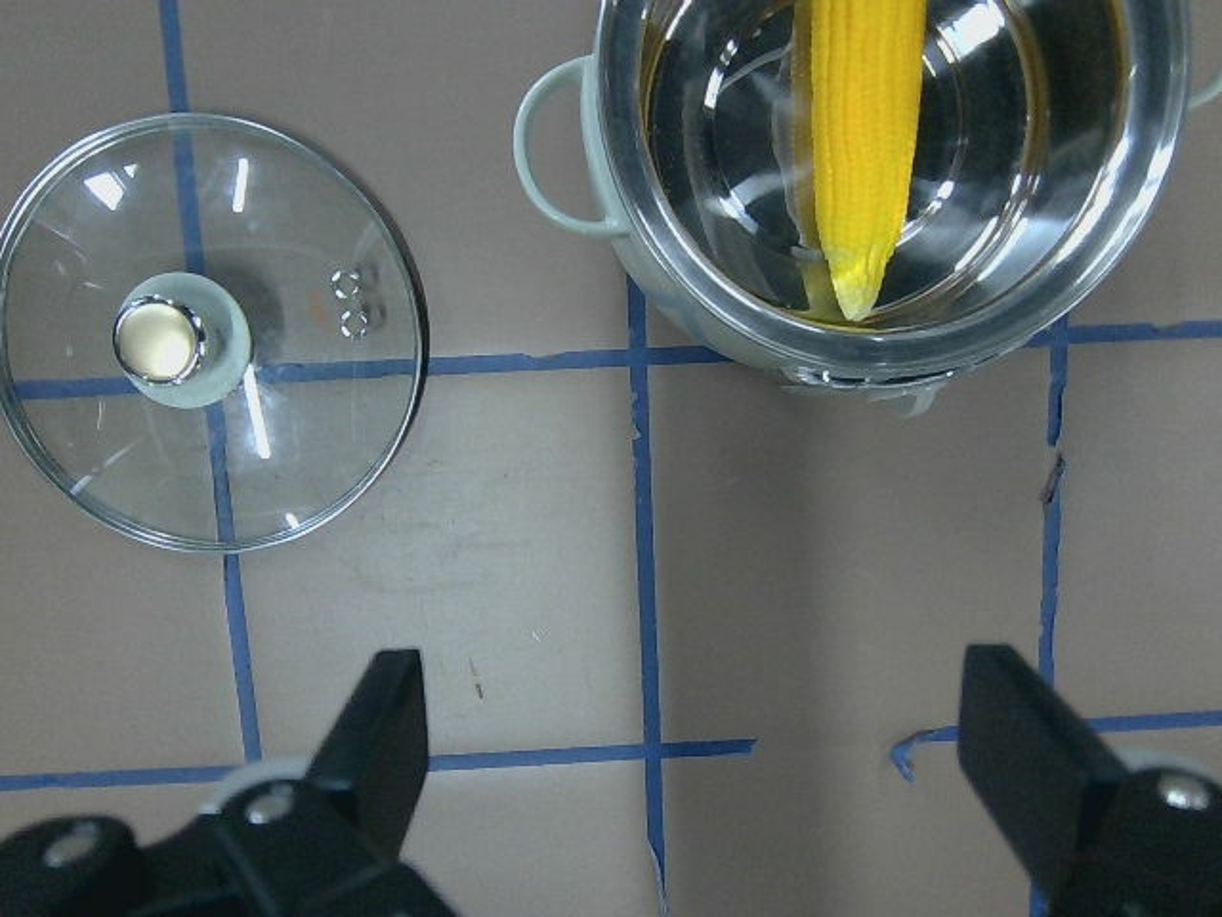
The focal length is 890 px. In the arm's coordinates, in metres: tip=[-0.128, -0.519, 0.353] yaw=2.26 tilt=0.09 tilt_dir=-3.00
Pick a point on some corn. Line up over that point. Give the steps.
Corn: at (854, 46)
Where the gripper would land: (632, 442)
Offset right in the picture ≈ 0.098 m
Offset up in the picture ≈ 0.185 m
Picture right, in the arm's axes = (cos(yaw), sin(yaw)) = (cos(2.26), sin(2.26)) = (-0.636, 0.772)
Picture up, in the arm's axes = (-sin(yaw), cos(yaw)) = (-0.772, -0.636)
Move = offset right × picture right + offset up × picture up = 0.098 × (-0.636, 0.772) + 0.185 × (-0.772, -0.636) = (-0.205, -0.042) m
Target = tip + move = (-0.128, -0.519) + (-0.205, -0.042) = (-0.333, -0.561) m
Length of the move = √((-0.205)² + (-0.042)²) = 0.209 m
Lined up to begin with (within 0.02 m)? 0.209 ≥ 0.02, so no
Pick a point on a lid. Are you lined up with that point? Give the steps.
Lid: at (214, 333)
Where the gripper would land: (632, 442)
Offset right in the picture ≈ -0.213 m
Offset up in the picture ≈ 0.065 m
Picture right, in the arm's axes = (cos(yaw), sin(yaw)) = (cos(2.26), sin(2.26)) = (-0.636, 0.772)
Picture up, in the arm's axes = (-sin(yaw), cos(yaw)) = (-0.772, -0.636)
Move = offset right × picture right + offset up × picture up = -0.213 × (-0.636, 0.772) + 0.065 × (-0.772, -0.636) = (0.085, -0.206) m
Target = tip + move = (-0.128, -0.519) + (0.085, -0.206) = (-0.043, -0.725) m
Length of the move = √(0.085² + (-0.206)²) = 0.223 m
Lined up (within 0.02 m)? 0.223 ≥ 0.02, so no
